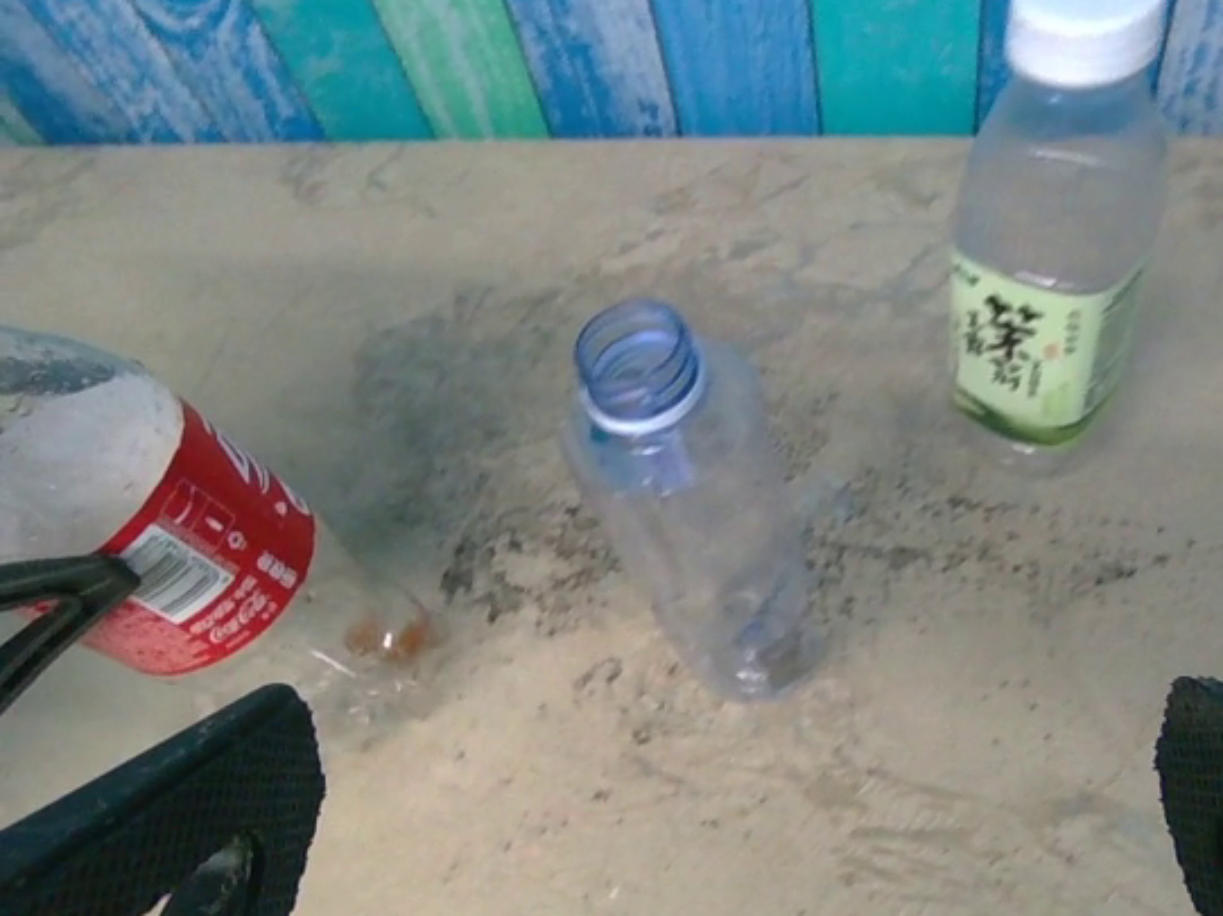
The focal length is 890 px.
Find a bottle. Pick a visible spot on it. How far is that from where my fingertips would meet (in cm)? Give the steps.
Where the fingertips would meet: pixel (737, 728), depth ≈ 9.6 cm
Bottle: pixel (1063, 200), depth ≈ 26.6 cm
Forward = object depth - fingertip depth = 26.6 - 9.6 = 17.0 cm
Right of the fingertips ≈ 10.1 cm
Down from the fingertips ≈ -10.1 cm
Distance = √(forward² + right² + down²) = √(17.0² + 10.1² + (-10.1)²) = 22.2 cm
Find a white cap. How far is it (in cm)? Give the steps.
Pixel: (1088, 12)
Opposite edges: (1009, 20), (1163, 20)
Size in pixels = 1163 - 1009 = 154 px
Real size ≈ 3.9 cm
Depth = focal length × real size / size in pixels = 890 × 3.9 / 154 = 22.5 cm
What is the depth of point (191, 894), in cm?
8.3
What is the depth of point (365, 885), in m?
0.329
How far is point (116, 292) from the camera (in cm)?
58.2
